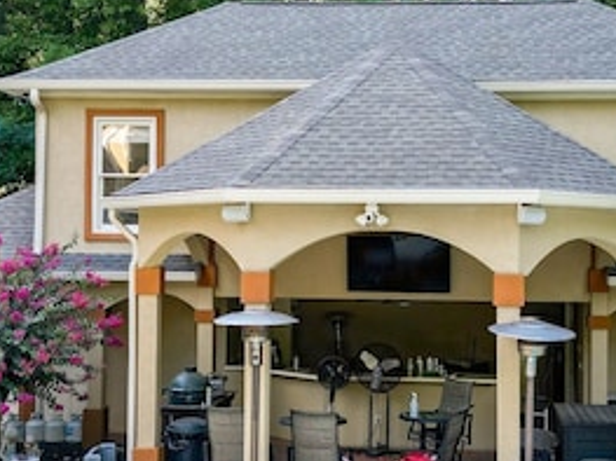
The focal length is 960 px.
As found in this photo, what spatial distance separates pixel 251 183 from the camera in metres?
9.29

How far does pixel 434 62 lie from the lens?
1298cm

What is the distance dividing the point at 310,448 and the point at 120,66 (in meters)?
6.62

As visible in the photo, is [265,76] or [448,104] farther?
[265,76]

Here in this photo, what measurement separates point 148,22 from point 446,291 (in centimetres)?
1634

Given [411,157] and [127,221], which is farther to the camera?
[127,221]

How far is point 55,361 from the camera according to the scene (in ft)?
36.6

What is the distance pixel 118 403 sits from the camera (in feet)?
47.8

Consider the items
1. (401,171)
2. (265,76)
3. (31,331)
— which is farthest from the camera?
(265,76)

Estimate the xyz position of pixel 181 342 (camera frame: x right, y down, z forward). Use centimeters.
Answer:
(-192, 172, 1487)

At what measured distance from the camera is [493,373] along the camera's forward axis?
46.6ft

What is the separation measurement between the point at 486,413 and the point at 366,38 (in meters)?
6.02

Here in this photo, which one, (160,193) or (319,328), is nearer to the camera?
(160,193)

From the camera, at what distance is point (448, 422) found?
432 inches

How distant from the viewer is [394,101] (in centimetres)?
1052

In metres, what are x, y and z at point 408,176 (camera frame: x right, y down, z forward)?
(0.98, -0.52, 9.18)

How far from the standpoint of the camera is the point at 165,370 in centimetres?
1476

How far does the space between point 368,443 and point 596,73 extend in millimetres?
6033

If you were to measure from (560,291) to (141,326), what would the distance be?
5403 millimetres

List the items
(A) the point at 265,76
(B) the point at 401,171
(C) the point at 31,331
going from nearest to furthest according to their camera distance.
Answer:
1. (B) the point at 401,171
2. (C) the point at 31,331
3. (A) the point at 265,76

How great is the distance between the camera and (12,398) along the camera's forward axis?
444 inches

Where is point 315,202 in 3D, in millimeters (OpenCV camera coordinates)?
(78, -271, 9224)

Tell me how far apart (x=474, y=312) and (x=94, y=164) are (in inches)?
252
